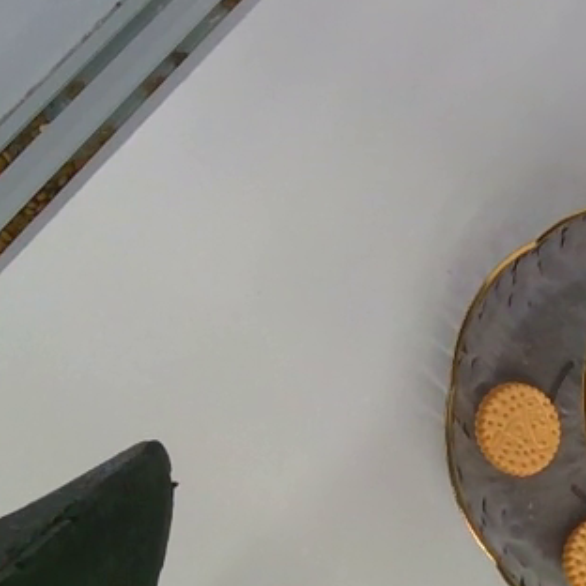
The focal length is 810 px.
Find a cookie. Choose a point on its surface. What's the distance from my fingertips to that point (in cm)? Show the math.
Where the fingertips would meet: pixel (403, 458), depth ≈ 14.9 cm
Cookie: pixel (515, 416), depth ≈ 42.6 cm
Ahead = object depth − fingertip depth = 42.6 − 14.9 = 27.7 cm
Right of the fingertips ≈ 5.6 cm
Down from the fingertips ≈ 1.1 cm
Distance = √(ahead² + right² + down²) = √(27.7² + 5.6² + 1.1²) = 28.3 cm
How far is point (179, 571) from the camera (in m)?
0.39
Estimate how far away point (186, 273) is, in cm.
40.9
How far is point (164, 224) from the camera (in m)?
0.41
